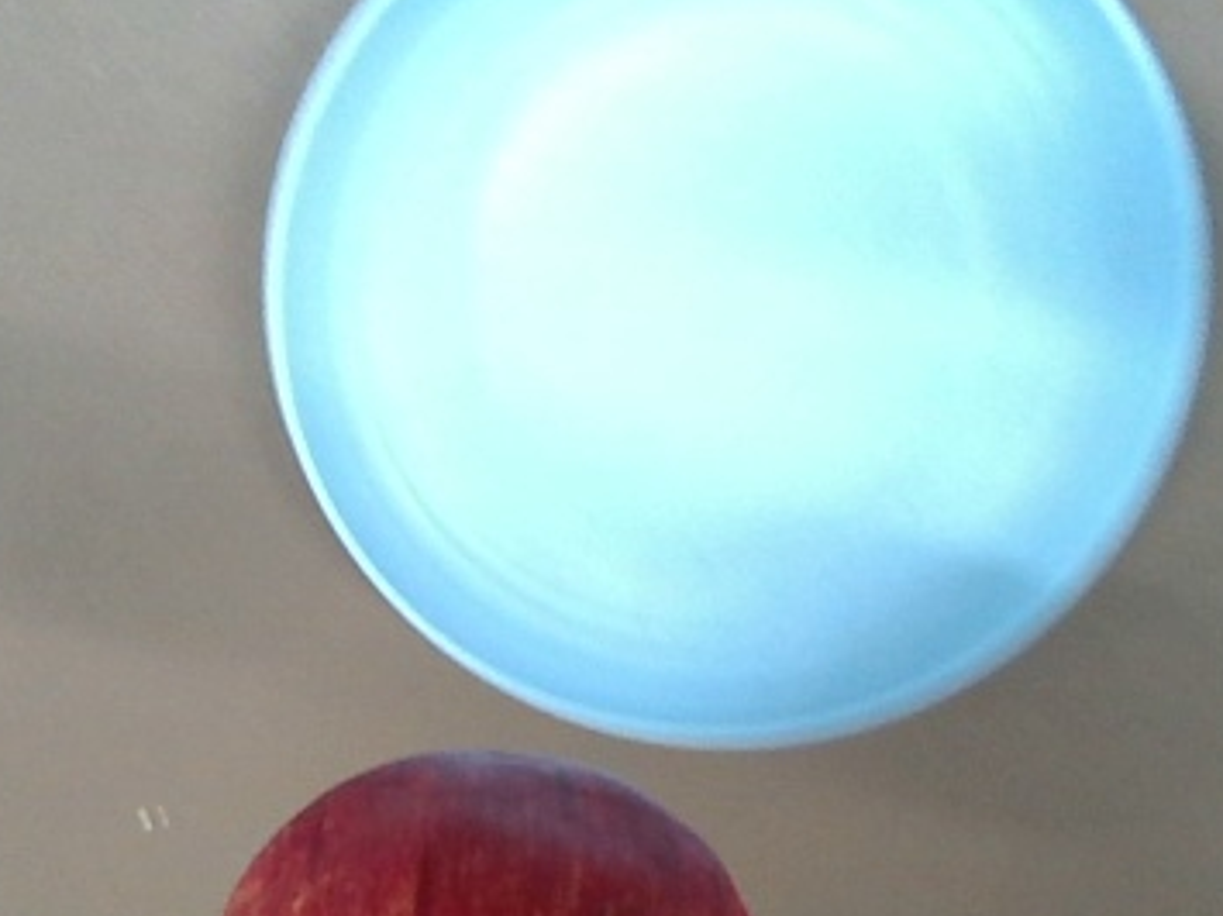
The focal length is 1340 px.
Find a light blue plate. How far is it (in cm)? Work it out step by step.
Position in the image: (735, 266)
Edge pixels: (266, 280), (1204, 280)
Size in the image = 1204 - 266 = 938 px
True size ≈ 19.8 cm
Distance from the camera = focal length * true size / size in the image = 1340 * 19.8 / 938 = 28.3 cm
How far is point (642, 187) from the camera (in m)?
0.294
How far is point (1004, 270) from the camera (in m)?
0.291
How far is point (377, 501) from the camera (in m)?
0.318
